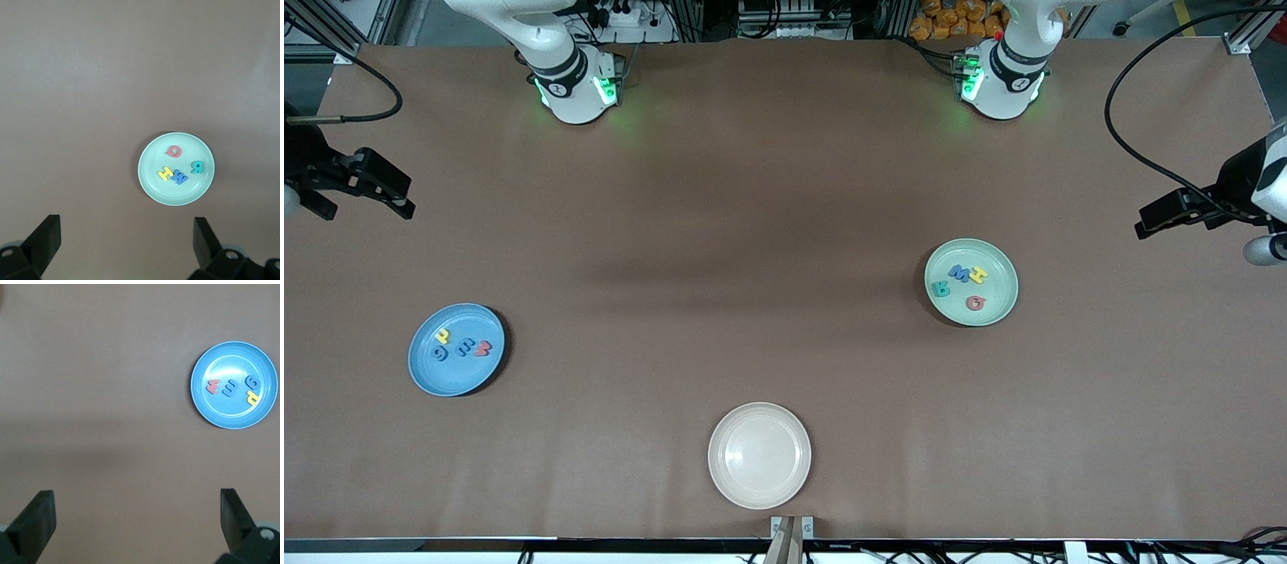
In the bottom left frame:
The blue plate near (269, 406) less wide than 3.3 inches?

no

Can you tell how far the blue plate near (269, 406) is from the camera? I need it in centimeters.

62.8 centimeters

